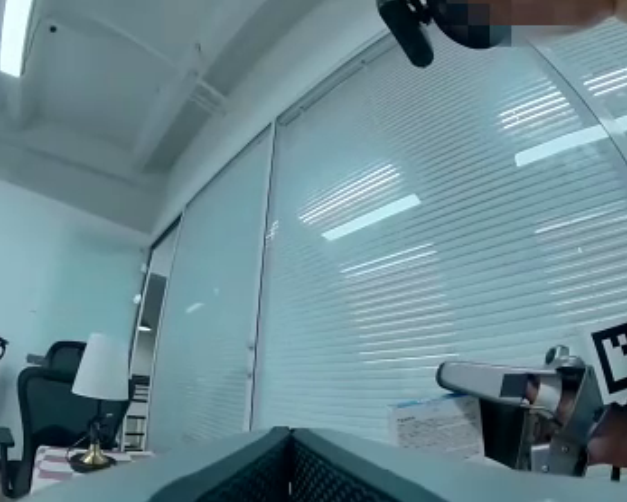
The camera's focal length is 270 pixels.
Tell me the distance from the viewpoint to the spot at (102, 183). Approximately 2.45 m
How far is the spot at (121, 244) from where the picture was taken? Approximately 2.37 m
Work out which of the spot at (132, 347) and the spot at (302, 389) is closer to the camera. The spot at (302, 389)
